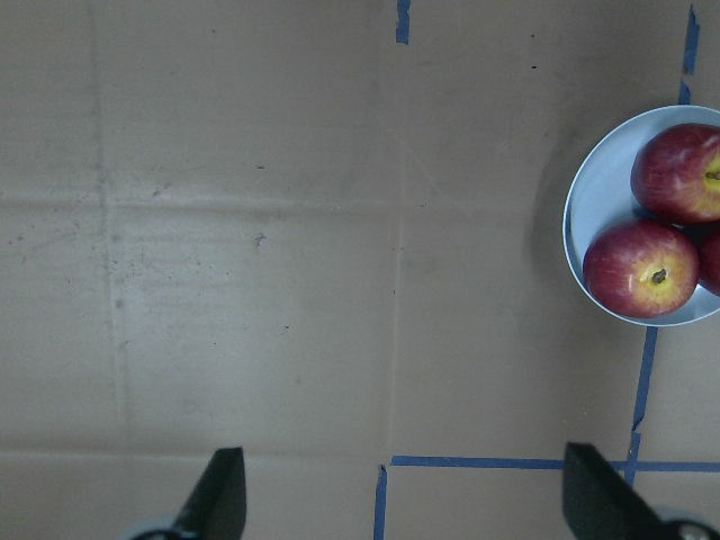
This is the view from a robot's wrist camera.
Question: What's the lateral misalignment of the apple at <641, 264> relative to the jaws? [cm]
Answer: Right 19.6 cm.

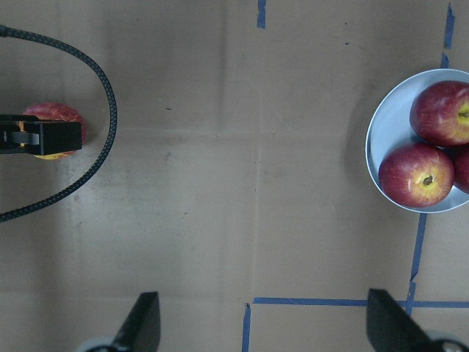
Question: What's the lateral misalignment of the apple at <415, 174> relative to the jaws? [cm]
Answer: Right 19.3 cm.

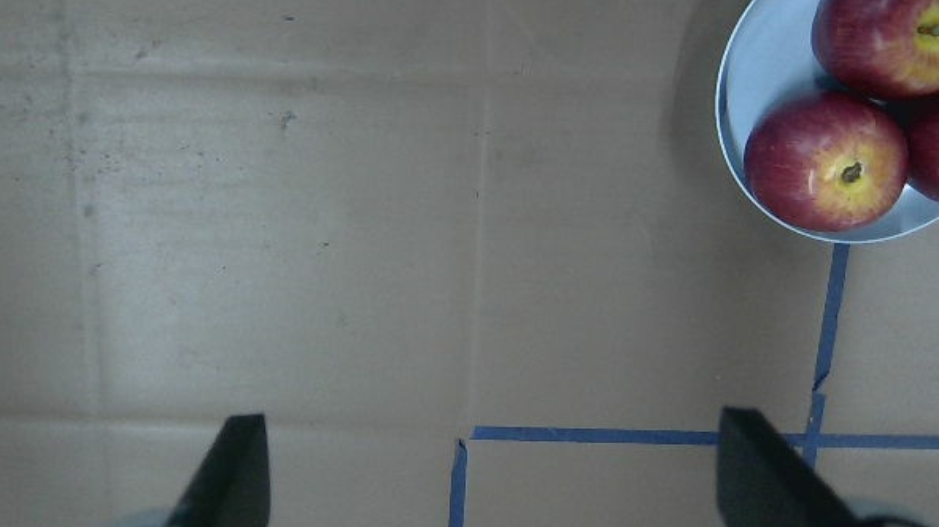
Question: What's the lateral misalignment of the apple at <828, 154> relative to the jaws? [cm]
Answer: Right 19.6 cm.

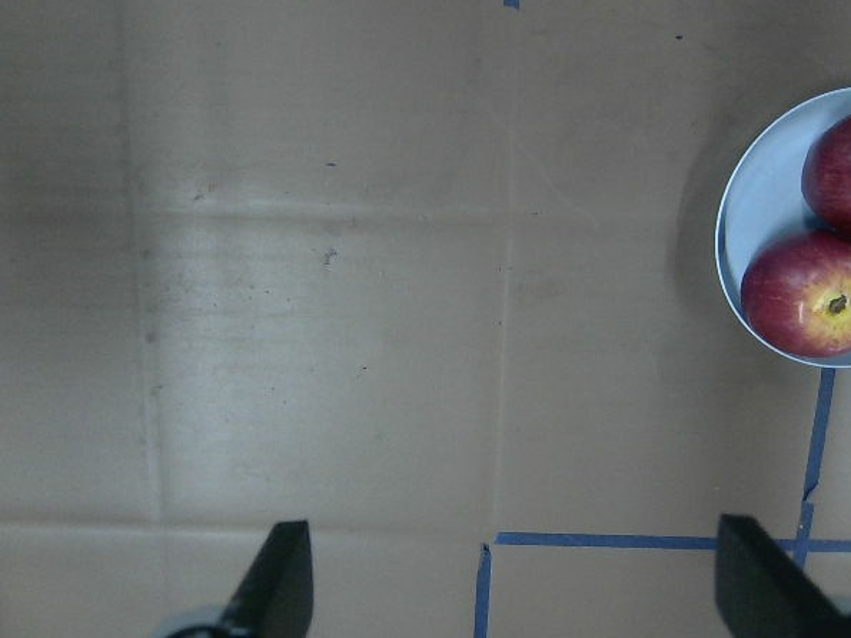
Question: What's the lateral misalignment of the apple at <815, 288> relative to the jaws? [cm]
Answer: Right 19.6 cm.

